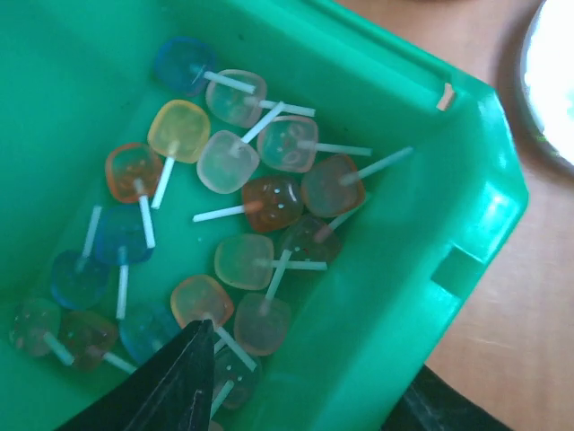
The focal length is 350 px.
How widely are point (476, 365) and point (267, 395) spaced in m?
0.08

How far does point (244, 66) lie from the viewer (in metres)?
0.13

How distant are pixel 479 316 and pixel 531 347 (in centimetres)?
2.3

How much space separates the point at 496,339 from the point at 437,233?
9.1 cm

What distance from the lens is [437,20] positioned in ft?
0.45

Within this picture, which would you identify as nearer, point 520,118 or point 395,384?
point 395,384

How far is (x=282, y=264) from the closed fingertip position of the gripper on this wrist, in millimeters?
39

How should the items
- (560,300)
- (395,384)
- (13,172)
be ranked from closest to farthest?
(395,384)
(13,172)
(560,300)

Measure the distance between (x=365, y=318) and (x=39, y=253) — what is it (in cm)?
12.9

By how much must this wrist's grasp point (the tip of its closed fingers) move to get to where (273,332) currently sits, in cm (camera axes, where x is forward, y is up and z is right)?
(3.5, -0.8, -0.5)

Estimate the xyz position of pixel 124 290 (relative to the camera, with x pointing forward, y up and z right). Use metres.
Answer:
(0.136, -0.028, -0.062)

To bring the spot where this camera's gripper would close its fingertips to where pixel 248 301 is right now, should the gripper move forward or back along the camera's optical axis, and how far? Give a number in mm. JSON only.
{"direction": "forward", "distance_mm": 35}

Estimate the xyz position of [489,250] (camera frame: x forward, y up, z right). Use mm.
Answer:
(72, -7, 43)

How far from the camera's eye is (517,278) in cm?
13.5

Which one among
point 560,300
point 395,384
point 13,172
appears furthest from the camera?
point 560,300

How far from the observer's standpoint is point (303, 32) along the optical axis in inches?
3.78

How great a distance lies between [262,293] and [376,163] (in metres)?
0.06

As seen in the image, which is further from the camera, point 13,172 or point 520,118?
point 520,118

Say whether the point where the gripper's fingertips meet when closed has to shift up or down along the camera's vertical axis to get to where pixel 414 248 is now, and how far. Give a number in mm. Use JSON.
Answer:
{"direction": "up", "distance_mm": 27}

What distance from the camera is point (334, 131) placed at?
0.13 m

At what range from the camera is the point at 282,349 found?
0.13 metres

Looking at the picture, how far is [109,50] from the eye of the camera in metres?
0.12

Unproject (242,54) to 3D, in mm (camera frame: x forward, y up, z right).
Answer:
(119, 56, -14)

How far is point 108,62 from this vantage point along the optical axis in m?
0.12

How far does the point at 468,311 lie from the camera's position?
136 millimetres

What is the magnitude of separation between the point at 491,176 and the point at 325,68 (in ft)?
0.18

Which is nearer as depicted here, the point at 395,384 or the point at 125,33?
the point at 395,384
